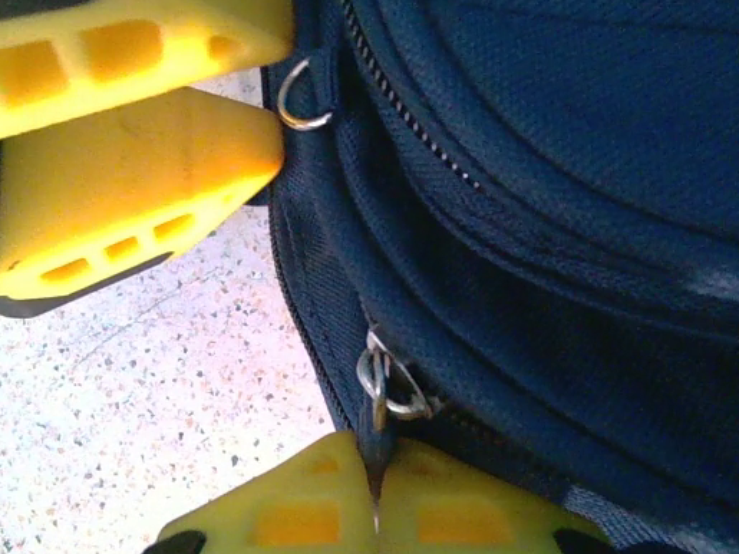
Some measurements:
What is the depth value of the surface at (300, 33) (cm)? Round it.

10

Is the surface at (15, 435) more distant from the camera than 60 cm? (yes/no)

No

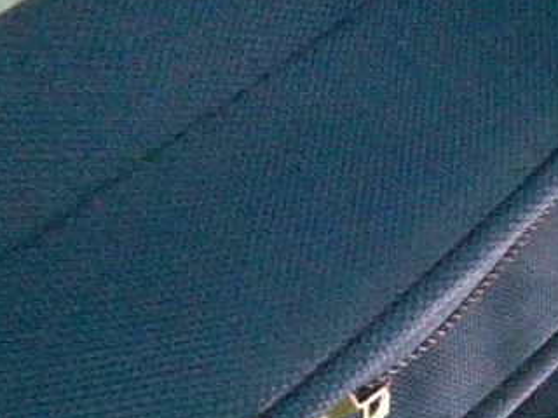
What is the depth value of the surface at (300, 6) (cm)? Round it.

10

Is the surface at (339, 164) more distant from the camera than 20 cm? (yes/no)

No

